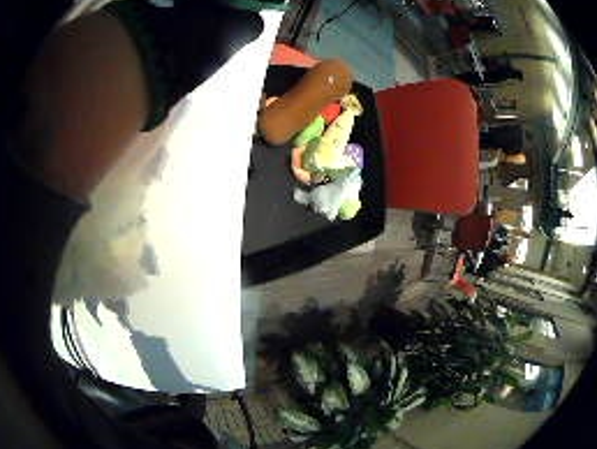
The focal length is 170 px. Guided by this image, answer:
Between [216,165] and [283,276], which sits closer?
[216,165]

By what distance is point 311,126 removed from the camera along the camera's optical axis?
0.290 metres

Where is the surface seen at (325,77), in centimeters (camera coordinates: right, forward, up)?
(3.9, 21.4, 22.8)

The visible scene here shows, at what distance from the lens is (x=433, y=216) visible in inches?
76.69

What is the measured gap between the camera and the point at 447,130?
0.279m

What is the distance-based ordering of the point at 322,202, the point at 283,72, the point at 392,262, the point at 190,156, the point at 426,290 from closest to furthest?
the point at 190,156
the point at 283,72
the point at 322,202
the point at 392,262
the point at 426,290

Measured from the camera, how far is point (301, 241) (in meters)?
0.402

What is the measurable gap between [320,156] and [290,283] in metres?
0.952

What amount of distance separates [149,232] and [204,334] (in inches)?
3.54

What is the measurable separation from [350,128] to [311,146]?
106 mm

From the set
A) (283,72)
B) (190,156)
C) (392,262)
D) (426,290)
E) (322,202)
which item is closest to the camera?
(190,156)

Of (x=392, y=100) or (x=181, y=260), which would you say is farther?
(x=392, y=100)

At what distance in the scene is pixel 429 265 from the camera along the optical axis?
2.223 meters

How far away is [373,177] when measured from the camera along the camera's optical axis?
1.293 feet

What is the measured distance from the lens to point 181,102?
0.081 m

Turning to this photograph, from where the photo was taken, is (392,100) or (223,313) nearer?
(223,313)

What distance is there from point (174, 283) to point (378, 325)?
6.906 feet

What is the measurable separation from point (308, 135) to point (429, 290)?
3350 millimetres

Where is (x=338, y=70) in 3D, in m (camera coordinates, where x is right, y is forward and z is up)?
(0.063, 0.214, 0.248)

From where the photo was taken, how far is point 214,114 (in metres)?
0.092

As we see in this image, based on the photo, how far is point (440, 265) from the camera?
7.919ft

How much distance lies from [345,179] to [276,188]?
0.499 ft

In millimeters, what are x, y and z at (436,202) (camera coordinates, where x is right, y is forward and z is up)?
(315, 329, 46)
